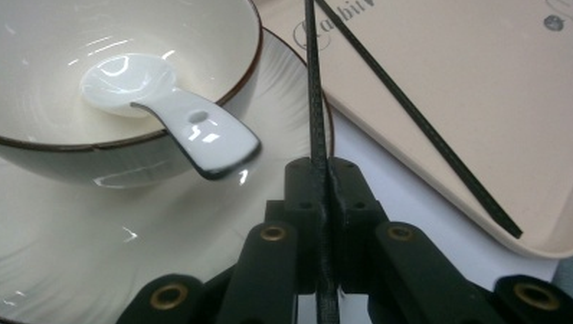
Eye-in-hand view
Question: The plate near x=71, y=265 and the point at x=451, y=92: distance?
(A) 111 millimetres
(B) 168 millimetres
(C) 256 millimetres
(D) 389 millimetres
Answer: (C)

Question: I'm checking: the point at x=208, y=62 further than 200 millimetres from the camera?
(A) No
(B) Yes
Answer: (A)

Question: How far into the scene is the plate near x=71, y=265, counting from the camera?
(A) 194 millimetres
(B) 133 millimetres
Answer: (B)

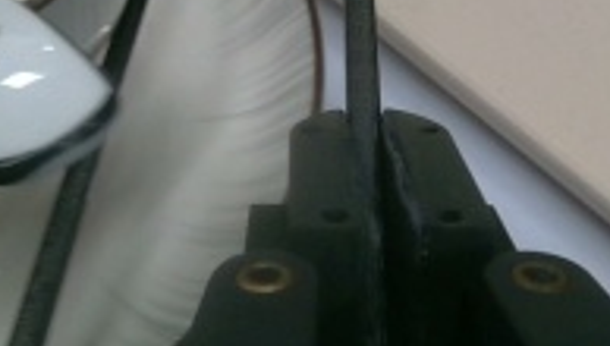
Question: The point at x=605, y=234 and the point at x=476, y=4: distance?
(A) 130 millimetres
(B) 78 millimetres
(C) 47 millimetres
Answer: (B)

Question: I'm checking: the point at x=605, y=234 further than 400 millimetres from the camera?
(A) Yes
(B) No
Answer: (B)

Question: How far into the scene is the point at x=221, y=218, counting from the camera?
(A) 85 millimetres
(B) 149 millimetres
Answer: (B)

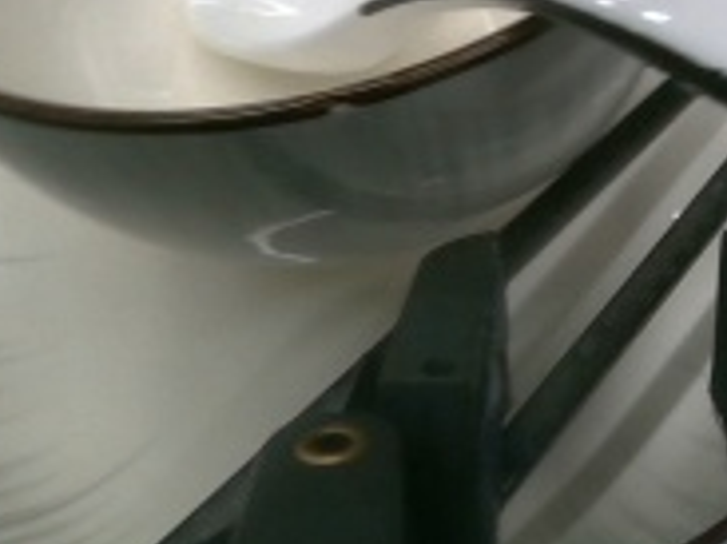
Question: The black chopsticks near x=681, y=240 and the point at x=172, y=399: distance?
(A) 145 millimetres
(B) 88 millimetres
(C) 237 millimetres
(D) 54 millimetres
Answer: (B)

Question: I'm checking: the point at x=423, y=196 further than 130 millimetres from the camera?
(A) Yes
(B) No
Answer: (B)

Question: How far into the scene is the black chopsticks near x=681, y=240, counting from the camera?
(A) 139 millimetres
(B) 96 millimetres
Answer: (A)

